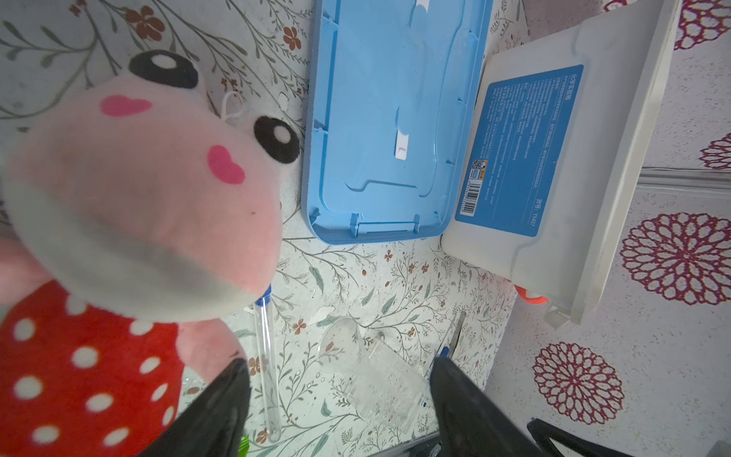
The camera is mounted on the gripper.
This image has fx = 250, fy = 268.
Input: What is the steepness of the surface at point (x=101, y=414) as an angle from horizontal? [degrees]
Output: 7 deg
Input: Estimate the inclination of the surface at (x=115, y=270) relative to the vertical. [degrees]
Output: 57 deg
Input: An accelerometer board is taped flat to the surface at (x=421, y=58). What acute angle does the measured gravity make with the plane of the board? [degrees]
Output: 90 deg
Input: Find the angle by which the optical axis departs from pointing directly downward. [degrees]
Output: 47 deg
